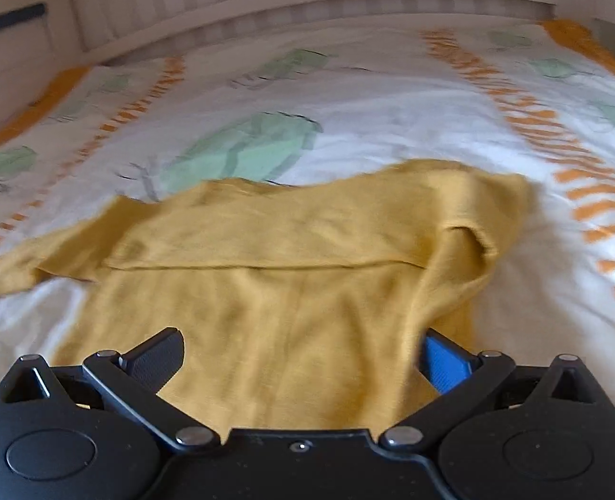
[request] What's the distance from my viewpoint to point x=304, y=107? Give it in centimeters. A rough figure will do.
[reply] 53 centimeters
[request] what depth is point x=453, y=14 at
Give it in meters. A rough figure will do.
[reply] 0.85 meters
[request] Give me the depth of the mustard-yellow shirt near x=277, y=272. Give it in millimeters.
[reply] 253 millimeters
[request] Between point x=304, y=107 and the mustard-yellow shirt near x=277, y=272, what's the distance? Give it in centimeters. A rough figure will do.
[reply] 37 centimeters
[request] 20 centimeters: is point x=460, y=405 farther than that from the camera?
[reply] no
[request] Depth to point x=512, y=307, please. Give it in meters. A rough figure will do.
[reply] 0.19 meters
